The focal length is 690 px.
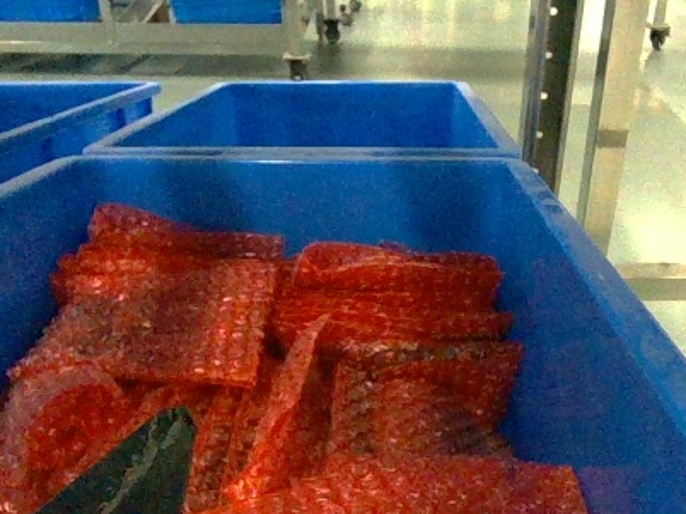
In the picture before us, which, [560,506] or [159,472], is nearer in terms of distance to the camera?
[159,472]

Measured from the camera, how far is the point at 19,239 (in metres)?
0.441

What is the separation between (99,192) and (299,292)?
18.9cm

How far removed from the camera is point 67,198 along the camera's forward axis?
500 mm

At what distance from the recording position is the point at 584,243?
33.6 centimetres

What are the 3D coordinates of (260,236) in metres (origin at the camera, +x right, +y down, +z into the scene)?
(-0.058, -0.014, 0.496)

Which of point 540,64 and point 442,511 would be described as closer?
point 442,511

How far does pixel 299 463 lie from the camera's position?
0.306 metres

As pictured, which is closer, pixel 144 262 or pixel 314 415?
pixel 314 415

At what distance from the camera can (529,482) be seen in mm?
276

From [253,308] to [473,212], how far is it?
0.196m

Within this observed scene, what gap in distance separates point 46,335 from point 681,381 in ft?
1.167

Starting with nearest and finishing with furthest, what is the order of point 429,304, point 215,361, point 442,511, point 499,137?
point 442,511
point 215,361
point 429,304
point 499,137

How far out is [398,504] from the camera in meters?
0.247

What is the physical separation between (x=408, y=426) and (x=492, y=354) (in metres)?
0.086

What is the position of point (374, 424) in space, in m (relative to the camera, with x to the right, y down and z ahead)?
(0.017, 0.088, 0.357)

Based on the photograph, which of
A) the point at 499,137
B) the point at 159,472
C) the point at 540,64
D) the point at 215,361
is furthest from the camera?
the point at 540,64

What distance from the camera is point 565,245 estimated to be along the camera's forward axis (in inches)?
13.14

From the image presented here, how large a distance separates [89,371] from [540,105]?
2.010 feet

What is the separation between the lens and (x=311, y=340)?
38.3cm

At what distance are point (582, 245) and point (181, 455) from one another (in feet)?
0.916

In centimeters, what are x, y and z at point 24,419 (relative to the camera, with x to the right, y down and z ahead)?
(-14.8, 7.6, 33.0)

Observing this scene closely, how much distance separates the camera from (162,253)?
48.4 centimetres
